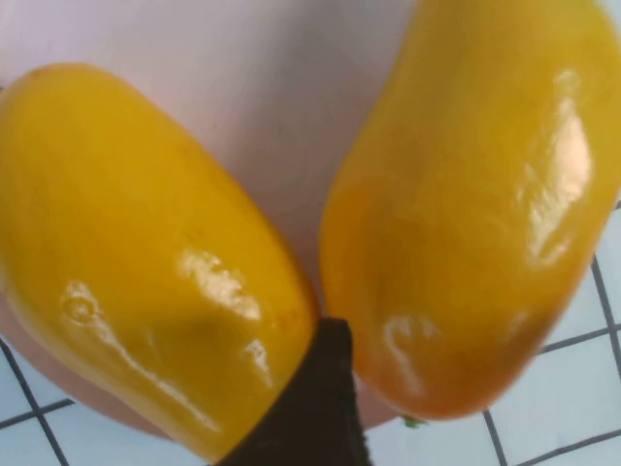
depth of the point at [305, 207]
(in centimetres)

19.4

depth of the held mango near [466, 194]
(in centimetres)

12.8

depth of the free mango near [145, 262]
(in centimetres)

13.7

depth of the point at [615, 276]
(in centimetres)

20.0

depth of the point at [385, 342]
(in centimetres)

14.0

